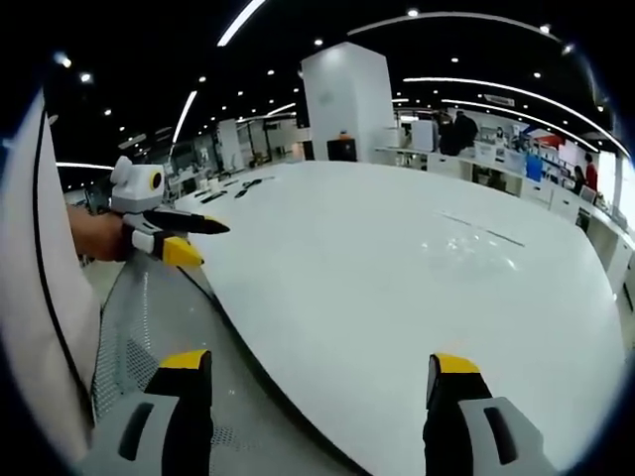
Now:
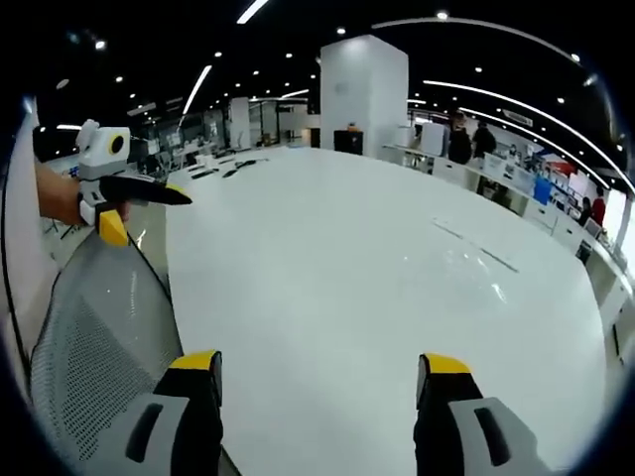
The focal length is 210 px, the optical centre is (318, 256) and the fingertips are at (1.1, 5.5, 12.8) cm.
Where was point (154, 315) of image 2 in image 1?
[209, 330]
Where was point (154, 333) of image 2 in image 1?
[211, 345]
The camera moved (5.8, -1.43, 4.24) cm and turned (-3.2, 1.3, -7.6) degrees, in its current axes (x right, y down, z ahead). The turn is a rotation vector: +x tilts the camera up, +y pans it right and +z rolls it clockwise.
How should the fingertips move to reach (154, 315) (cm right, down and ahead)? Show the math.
Match in image 1: (209, 330)
Lens distortion: too large to triangulate
Depth ≈ 22.6 cm
Right of the camera ≈ -23.6 cm
Down from the camera ≈ 8.6 cm
From the fingertips = (right, down, depth) - fingertips = (-23.6, 8.6, 22.6) - (1.1, 5.5, 12.8) = (-24.7, 3.1, 9.8) cm
If I closed now, would that point be between the fingertips? no
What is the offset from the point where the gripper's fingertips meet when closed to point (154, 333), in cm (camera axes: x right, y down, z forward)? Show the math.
Match in image 1: (211, 345)
Lens distortion: too large to triangulate
Depth ≈ 20.2 cm
Right of the camera ≈ -21.8 cm
Down from the camera ≈ 10.3 cm
From the fingertips = (right, down, depth) - fingertips = (-21.8, 10.3, 20.2) - (1.1, 5.5, 12.8) = (-22.9, 4.8, 7.4) cm
If I closed now, would that point be between the fingertips? no
